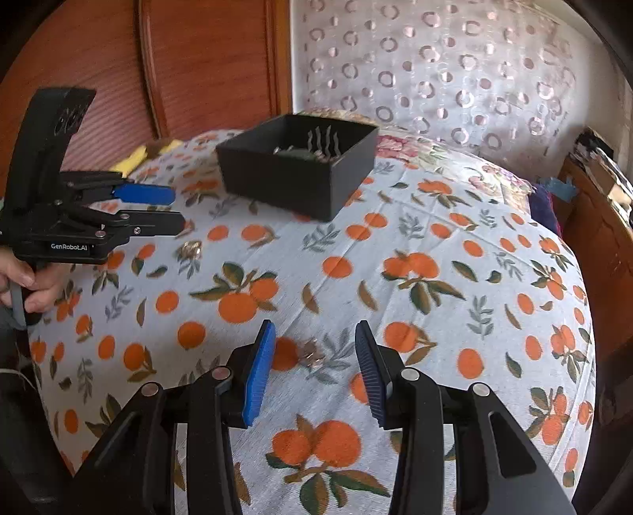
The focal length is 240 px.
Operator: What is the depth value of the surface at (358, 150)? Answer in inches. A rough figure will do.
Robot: ~8 inches.
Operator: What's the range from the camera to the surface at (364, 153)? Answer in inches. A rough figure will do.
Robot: ~9 inches.
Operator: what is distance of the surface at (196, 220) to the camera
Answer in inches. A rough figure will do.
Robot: ~9 inches.
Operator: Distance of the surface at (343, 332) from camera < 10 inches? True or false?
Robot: True.
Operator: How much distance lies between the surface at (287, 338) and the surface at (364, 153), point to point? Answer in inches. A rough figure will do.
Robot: ~7 inches.
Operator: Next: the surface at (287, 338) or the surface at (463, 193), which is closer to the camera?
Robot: The surface at (287, 338).
